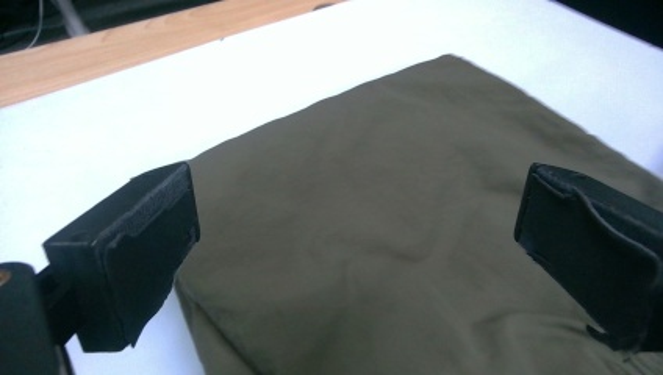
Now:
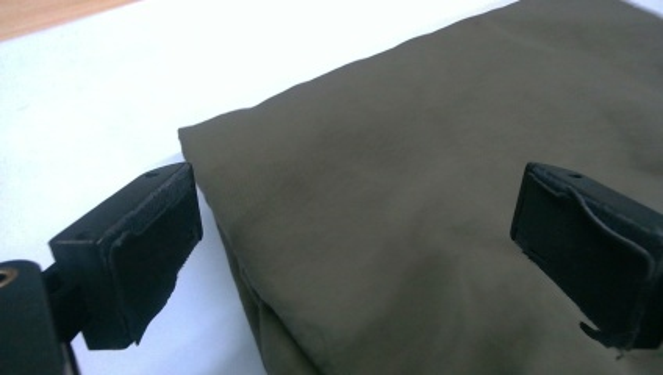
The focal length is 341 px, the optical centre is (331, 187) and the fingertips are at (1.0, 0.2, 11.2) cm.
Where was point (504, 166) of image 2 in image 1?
[387, 193]
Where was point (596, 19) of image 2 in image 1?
[459, 81]
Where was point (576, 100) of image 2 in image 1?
[441, 142]
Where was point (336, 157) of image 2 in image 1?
[254, 192]
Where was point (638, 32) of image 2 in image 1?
[488, 90]
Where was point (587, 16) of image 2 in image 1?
[453, 79]
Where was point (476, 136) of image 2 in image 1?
[366, 172]
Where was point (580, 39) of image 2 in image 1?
[448, 96]
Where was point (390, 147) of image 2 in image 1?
[297, 183]
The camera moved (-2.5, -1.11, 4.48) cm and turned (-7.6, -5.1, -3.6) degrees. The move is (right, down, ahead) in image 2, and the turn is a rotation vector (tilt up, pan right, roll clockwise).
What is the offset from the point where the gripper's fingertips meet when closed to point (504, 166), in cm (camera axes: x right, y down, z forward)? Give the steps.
Match in image 1: (387, 193)
Lens distortion: small
With the camera's turn undone = (387, 193) rotated by (7.6, 5.1, 3.6) degrees = (420, 152)
Parallax in x = 420 − 504 = -84 px
Pixels from centre = 420 − 331 = 89 px
Depth = (focal length × move right − pixels from centre × move ahead) / parallax = (341 × (-2.5) − 89 × 4.48) / (-84) = (-852.5 − 398.72) / (-84) = -1251.22 / (-84) = 14.9 cm
Right of the camera = (x − centre x) × depth / focal length = (504 − 331) × 14.9 / 341 = 7.6 cm
Down from the camera = (y − centre y) × depth / focal length = (166 − 187) × 14.9 / 341 = -0.9 cm
Offset = (right, down, depth) − fingertips = (7.6, -0.9, 14.9) − (1.0, 0.2, 11.2) = (6.6, -1.1, 3.7) cm
Between the fingers? no
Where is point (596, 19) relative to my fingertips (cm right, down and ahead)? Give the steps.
Match in image 1: (459, 81)
Lens distortion: small
With the camera's turn undone = (459, 81) rotated by (7.6, 5.1, 3.6) degrees = (511, 34)
Parallax in x = 511 − 596 = -85 px
Pixels from centre = 511 − 331 = 180 px
Depth = (focal length × move right − pixels from centre × move ahead) / parallax = (341 × (-2.5) − 180 × 4.48) / (-85) = (-852.5 − 806.4) / (-85) = -1658.9 / (-85) = 19.5 cm
Right of the camera ≈ 15.3 cm
Down from the camera ≈ -9.8 cm
Offset = (right, down, depth) − fingertips = (15.3, -9.8, 19.5) − (1.0, 0.2, 11.2) = (14.3, -10.0, 8.3) cm
Between the fingers? no
